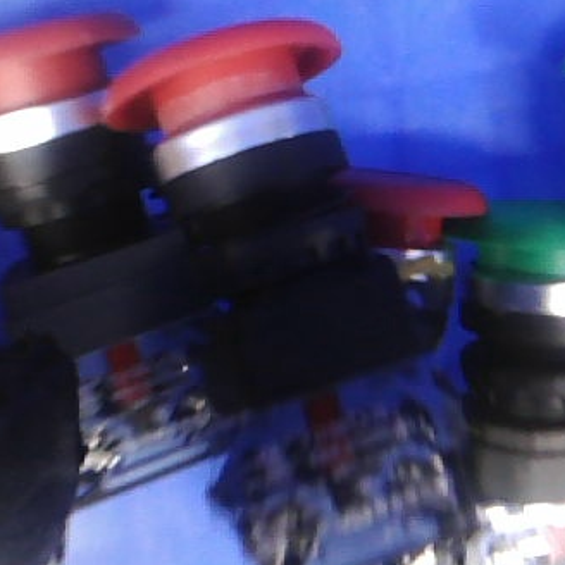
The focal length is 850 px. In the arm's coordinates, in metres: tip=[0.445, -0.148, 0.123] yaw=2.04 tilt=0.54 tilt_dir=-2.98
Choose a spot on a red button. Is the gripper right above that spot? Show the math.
Red button: at (42, 62)
Spot straight below the gripper: (324, 439)
Gap right in the image ≈ -0.042 m
Gap up in the image ≈ 0.054 m
Image right, in the arm's axes = (cos(yaw), sin(yaw)) = (cos(2.04), sin(2.04)) = (-0.452, 0.892)
Image up, in the arm's axes = (-sin(yaw), cos(yaw)) = (-0.892, -0.452)
Move = gap right × image right + gap up × image up = -0.042 × (-0.452, 0.892) + 0.054 × (-0.892, -0.452) = (-0.029, -0.062) m
New position = tip + move = (0.445, -0.148) + (-0.029, -0.062) = (0.416, -0.210) m
Distance to move = √((-0.029)² + (-0.062)²) = 0.068 m
Lined up (within 0.02 m)? 0.068 ≥ 0.02, so no
